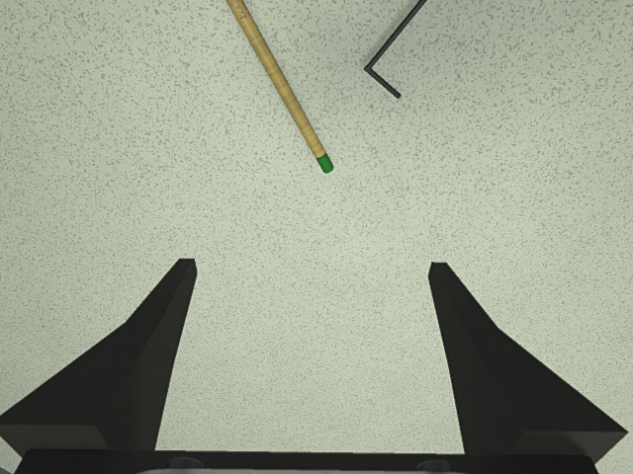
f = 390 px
**Give me the depth of the spot at (203, 169). Report lengths in inches. Round it.**
approximately 10 in

**Roughly how far is the hex key located at (386, 47) from the spot at (571, 9) in the actual scene in inches? Round it.**
approximately 4 in

**Quick one: depth of the hex key located at (386, 47) in inches? Round it.**
approximately 8 in

**Depth comparison between the pen located at (280, 82) and the spot at (556, 290): which is farther?**
the spot at (556, 290)

**Give an estimate of the distance between the spot at (556, 290) and the pen located at (280, 82). Report lengths in inches. Round it.**
approximately 10 in

**Which is nearest the camera out of the spot at (537, 327) and the spot at (281, 87)?**
the spot at (281, 87)

**In three-dimensional space, how far apart are the spot at (537, 327) and the spot at (446, 0) in inches? Round it.**
approximately 11 in

**Can you tell how far the spot at (327, 10) is from the camera in inches? Round it.**
approximately 8 in

